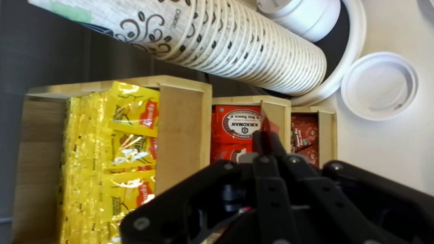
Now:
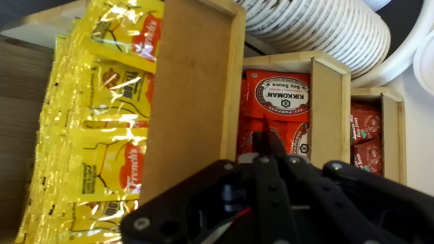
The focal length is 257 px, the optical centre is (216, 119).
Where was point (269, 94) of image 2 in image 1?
[232, 124]
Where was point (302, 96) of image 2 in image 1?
[256, 124]
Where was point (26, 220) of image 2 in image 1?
[65, 231]
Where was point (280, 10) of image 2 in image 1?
[238, 64]
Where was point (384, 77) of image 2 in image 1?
[322, 95]
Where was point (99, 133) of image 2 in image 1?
[120, 176]
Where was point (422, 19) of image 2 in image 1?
[346, 54]
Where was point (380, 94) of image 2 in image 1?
[317, 111]
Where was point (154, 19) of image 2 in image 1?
[152, 103]
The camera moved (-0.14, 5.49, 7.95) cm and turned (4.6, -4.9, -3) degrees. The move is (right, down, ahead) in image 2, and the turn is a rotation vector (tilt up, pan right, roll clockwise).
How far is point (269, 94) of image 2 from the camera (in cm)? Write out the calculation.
Same point in image 1: (232, 124)
Lens distortion: small
With the camera's turn undone = (232, 124) rotated by (-4.6, 4.9, 3) degrees = (254, 146)
Parallax in y = 146 - 94 = 52 px
Pixels from centre = 146 - 119 = 27 px
Depth = (focal length * move down - pixels from centre * move ahead) / parallax = (257 * 5.49 - 27 * 7.95) / 52 = (1410.93 - 214.65) / 52 = 1196.28 / 52 = 23.0 cm
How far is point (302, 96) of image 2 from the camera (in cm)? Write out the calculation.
Same point in image 1: (256, 124)
Lens distortion: small
With the camera's turn undone = (256, 124) rotated by (-4.6, 4.9, 3) degrees = (278, 148)
Parallax in y = 148 - 96 = 52 px
Pixels from centre = 148 - 119 = 29 px
Depth = (focal length * move down - pixels from centre * move ahead) / parallax = (257 * 5.49 - 29 * 7.95) / 52 = (1410.93 - 230.55) / 52 = 1180.38 / 52 = 22.7 cm
